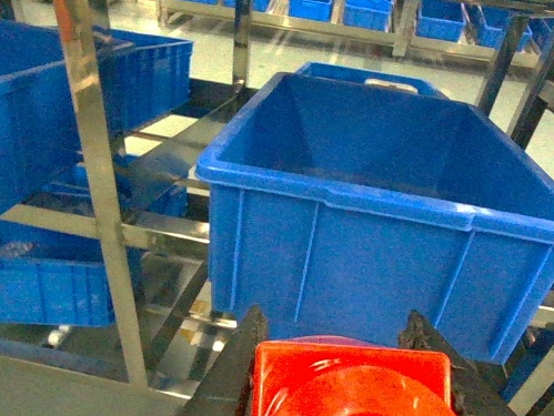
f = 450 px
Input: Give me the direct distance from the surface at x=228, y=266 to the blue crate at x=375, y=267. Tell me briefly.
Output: Straight line: 14.1 cm.
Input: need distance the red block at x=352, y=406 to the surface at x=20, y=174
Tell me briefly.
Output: I'd say 65.3 cm.
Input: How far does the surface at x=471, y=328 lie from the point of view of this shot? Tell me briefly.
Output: Roughly 42.7 cm from the viewpoint.
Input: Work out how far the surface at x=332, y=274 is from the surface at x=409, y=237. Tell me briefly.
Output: The distance is about 8.0 cm.
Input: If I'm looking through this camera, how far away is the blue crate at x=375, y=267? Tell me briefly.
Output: Its depth is about 40.7 cm.
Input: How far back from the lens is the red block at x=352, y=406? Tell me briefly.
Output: Somewhere near 6.2 cm.
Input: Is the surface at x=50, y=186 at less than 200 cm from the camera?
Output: Yes
